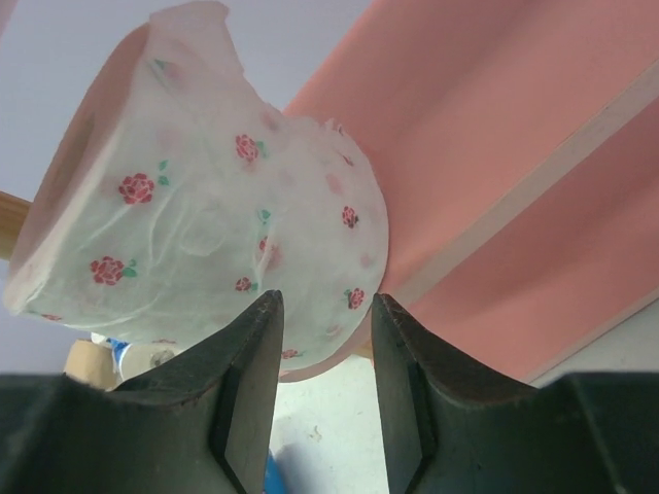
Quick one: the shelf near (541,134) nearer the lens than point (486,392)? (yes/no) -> No.
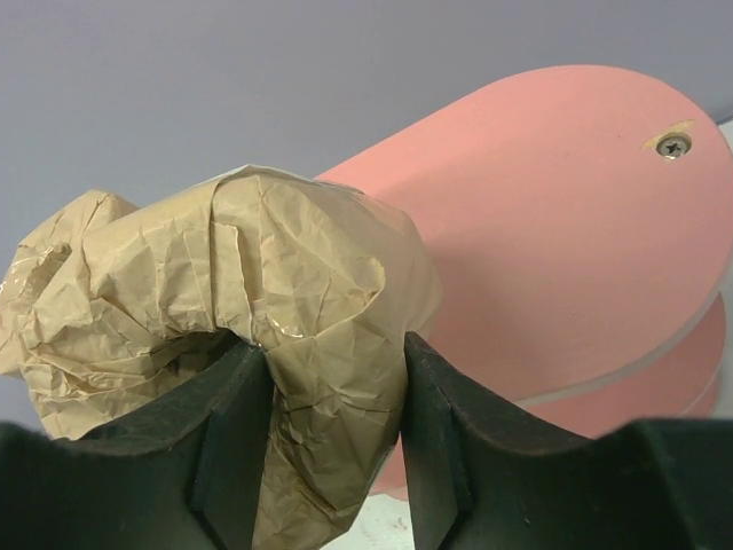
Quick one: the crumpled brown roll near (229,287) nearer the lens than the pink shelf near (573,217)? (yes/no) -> Yes.
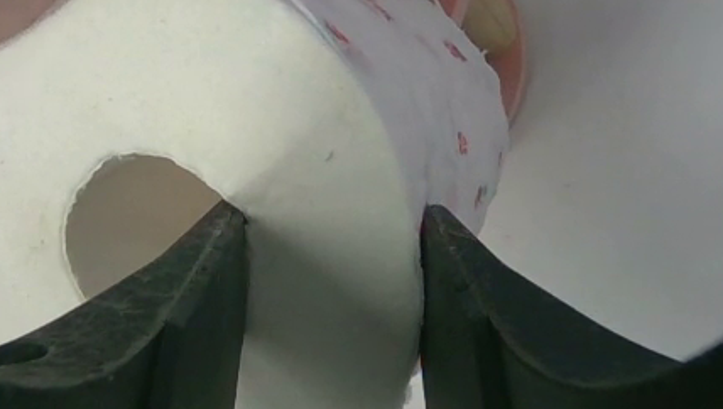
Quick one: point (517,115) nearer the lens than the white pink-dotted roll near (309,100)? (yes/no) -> No.
